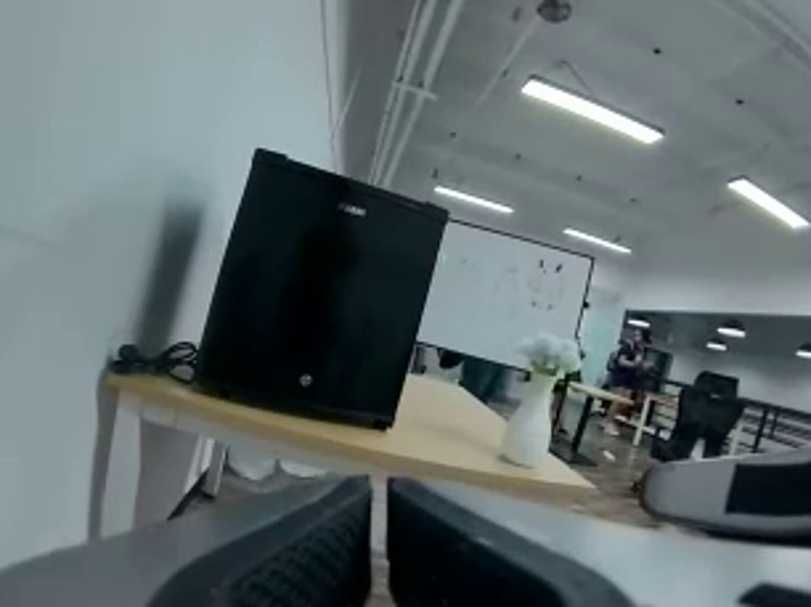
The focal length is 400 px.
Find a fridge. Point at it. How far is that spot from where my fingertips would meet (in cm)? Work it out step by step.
Where the fingertips would meet: at (406, 467), depth ≈ 11.0 cm
Fridge: at (319, 295), depth ≈ 78.4 cm
Forward = object depth - fingertip depth = 78.4 - 11.0 = 67.4 cm
Right of the fingertips ≈ -12.4 cm
Down from the fingertips ≈ -2.8 cm
Distance = √(forward² + right² + down²) = √(67.4² + (-12.4)² + (-2.8)²) = 68.6 cm
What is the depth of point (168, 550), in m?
0.07
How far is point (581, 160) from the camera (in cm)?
497.6
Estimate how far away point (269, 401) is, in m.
0.77
